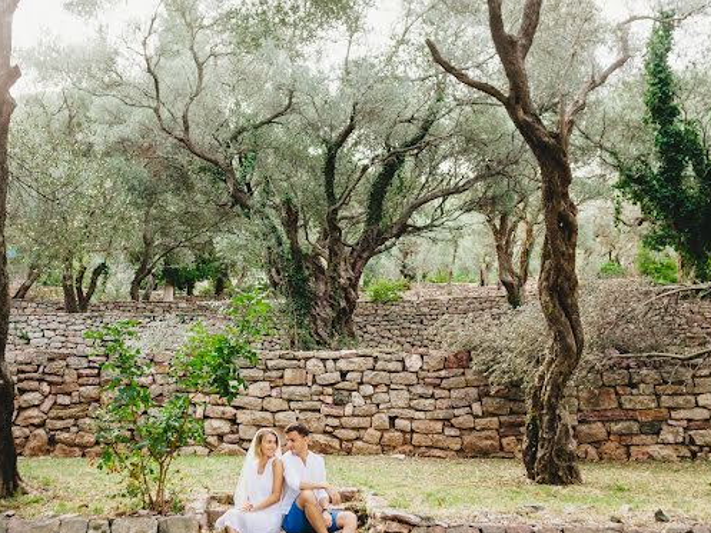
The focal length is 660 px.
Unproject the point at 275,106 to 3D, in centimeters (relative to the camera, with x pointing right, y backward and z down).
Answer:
(-190, -1513, -374)

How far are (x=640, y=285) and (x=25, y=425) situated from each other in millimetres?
9627

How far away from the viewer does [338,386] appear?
32.7 feet

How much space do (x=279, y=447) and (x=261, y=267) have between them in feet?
34.1

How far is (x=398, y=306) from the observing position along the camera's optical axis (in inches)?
802

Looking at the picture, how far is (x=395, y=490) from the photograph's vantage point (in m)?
7.38

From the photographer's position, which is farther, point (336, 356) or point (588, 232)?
point (588, 232)

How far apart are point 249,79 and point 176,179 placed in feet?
15.5

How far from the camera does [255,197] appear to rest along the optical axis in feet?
50.3

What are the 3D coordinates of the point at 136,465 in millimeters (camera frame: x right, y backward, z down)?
(-2059, -6062, 1856)

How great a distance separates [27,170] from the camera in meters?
14.7

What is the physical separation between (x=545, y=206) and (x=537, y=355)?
244 centimetres

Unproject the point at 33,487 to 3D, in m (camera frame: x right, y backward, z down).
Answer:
(-3.38, -6.66, 2.32)

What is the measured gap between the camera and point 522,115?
776cm

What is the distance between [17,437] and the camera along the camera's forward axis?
8835 millimetres

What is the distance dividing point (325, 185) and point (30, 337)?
336 inches

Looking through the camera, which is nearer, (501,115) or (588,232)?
(501,115)

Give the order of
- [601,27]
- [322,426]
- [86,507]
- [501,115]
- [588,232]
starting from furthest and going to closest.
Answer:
1. [588,232]
2. [501,115]
3. [601,27]
4. [322,426]
5. [86,507]

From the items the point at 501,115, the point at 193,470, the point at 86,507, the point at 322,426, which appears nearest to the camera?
the point at 86,507

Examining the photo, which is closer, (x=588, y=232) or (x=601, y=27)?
(x=601, y=27)

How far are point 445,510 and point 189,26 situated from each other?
11.6m

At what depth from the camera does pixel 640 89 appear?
1625 cm

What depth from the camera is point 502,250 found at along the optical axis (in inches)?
865
